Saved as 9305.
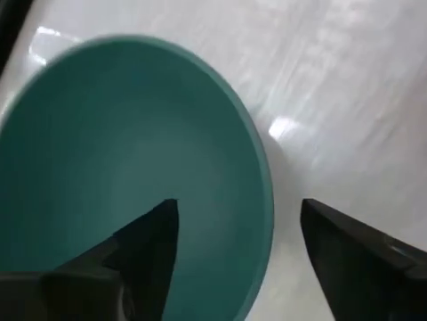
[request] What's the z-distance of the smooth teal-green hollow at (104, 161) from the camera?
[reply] 198 mm
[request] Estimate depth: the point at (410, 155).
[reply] 155 mm
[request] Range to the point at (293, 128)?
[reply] 179 mm
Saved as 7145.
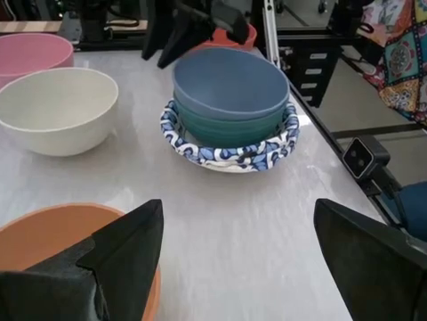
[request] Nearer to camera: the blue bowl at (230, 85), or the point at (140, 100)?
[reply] the blue bowl at (230, 85)
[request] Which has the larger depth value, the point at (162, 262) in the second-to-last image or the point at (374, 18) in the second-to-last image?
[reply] the point at (374, 18) in the second-to-last image
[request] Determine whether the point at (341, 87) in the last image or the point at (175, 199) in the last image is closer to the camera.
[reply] the point at (175, 199) in the last image
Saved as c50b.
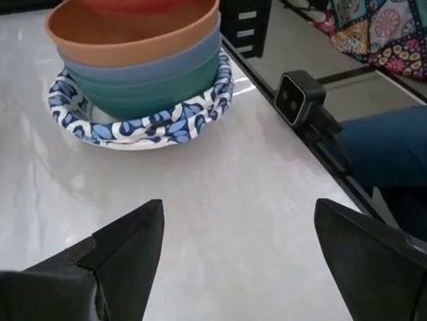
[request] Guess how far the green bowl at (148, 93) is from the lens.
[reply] 247 mm
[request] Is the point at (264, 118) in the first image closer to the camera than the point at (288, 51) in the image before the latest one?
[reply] yes
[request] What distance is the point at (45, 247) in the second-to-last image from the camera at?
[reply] 253 mm
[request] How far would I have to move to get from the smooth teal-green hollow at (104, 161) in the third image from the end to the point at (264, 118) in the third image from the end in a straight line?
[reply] 112 mm
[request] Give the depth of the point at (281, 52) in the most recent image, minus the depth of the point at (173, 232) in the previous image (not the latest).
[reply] 2021 mm
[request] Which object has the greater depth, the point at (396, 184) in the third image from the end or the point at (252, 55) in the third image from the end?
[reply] the point at (252, 55) in the third image from the end
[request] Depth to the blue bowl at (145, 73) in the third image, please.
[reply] 235 mm
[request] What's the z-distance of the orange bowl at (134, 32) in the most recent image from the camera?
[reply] 308 mm
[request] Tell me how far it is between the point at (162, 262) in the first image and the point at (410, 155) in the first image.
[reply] 145 mm
